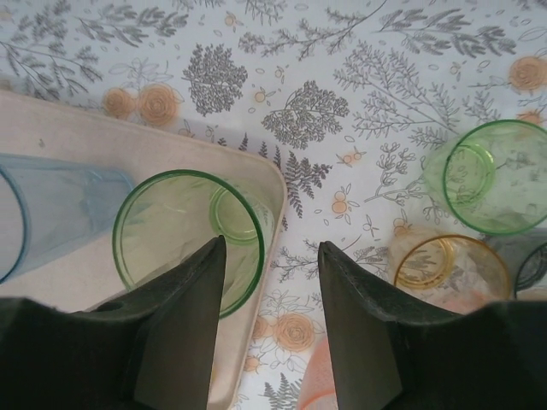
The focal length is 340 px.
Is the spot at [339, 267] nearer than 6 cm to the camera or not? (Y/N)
N
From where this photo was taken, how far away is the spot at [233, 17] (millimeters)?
The camera is 297 mm from the spot at [233, 17].
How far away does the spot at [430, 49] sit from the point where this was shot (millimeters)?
Somewhere near 279 mm.
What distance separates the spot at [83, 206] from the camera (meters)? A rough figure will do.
The camera is 0.24 m from the spot at [83, 206].
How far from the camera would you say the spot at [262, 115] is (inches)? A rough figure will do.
I'd estimate 12 in.
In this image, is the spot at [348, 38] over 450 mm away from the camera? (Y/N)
N
